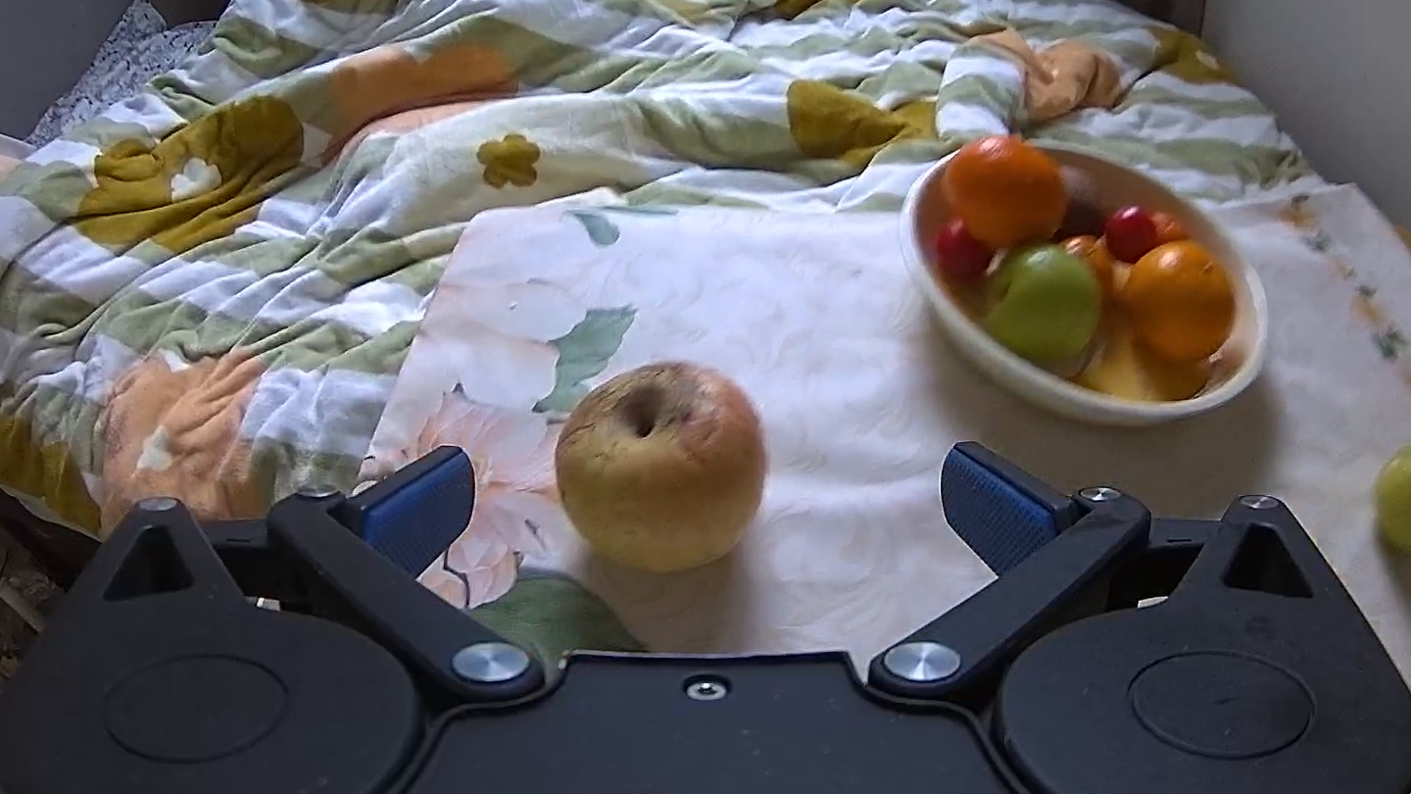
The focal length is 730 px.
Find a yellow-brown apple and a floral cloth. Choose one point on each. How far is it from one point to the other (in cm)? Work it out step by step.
Yellow-brown apple: pixel (659, 464), depth ≈ 20.8 cm
Floral cloth: pixel (801, 307), depth ≈ 33.5 cm
Offset across the image ≈ 7.1 cm
Depth offset = 33.5 − 20.8 = 12.7 cm
Total distance = √(offset across the image² + depth offset²) = √(7.1² + 12.7²) = 14.5 cm
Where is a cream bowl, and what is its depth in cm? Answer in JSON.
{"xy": [1236, 377], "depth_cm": 25.1}
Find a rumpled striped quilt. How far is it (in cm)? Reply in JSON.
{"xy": [413, 130], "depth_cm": 73.5}
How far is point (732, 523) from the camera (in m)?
0.219
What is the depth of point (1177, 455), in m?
0.262
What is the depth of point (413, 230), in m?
0.661
